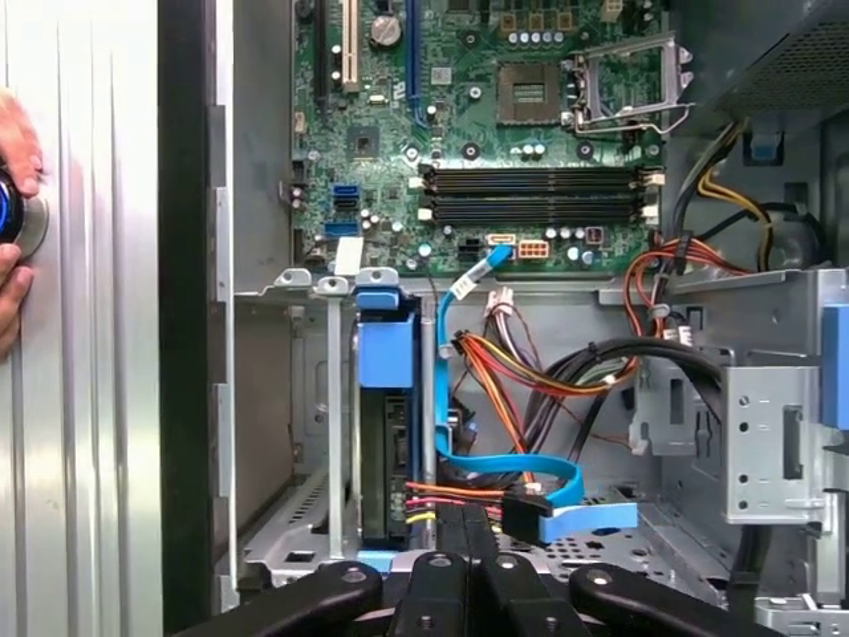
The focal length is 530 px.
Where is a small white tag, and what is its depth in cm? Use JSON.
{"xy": [349, 251], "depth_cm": 29.8}
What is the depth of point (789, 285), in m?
0.22
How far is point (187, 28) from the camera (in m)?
0.20
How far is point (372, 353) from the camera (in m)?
0.21
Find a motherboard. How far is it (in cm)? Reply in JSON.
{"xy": [453, 140], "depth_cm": 35.3}
